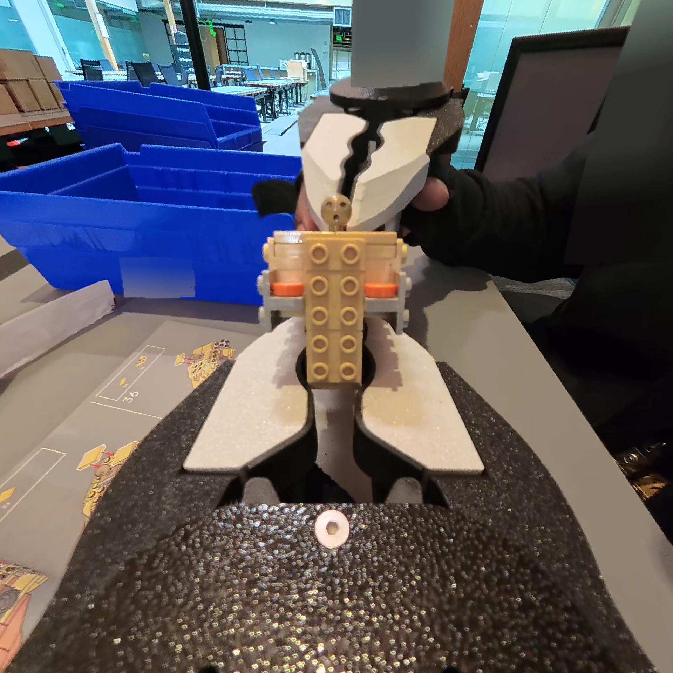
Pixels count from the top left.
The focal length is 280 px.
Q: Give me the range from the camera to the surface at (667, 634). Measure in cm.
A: 13.2
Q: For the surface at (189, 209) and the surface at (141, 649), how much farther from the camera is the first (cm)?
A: 18.5
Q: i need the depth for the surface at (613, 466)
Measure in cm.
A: 19.0
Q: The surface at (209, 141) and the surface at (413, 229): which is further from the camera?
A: surface at (209, 141)
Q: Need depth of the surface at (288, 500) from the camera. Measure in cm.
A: 16.5
